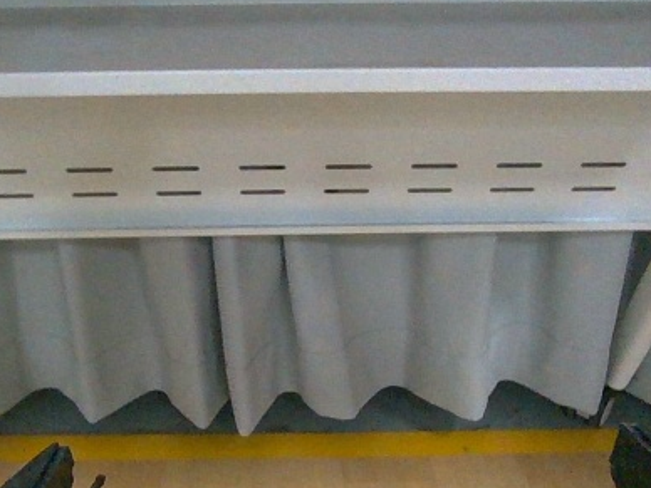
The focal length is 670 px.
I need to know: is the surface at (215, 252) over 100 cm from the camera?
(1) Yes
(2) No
(2)
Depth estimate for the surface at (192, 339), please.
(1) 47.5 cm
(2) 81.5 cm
(2)
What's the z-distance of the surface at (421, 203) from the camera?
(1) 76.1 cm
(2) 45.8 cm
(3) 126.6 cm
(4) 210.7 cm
(1)
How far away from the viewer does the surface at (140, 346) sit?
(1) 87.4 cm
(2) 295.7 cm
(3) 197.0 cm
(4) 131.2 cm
(1)
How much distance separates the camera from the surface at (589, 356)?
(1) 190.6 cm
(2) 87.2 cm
(2)
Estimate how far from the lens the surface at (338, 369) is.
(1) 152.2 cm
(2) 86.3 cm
(2)
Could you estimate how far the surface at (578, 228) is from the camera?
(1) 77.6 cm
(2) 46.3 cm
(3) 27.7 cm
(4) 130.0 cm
(1)
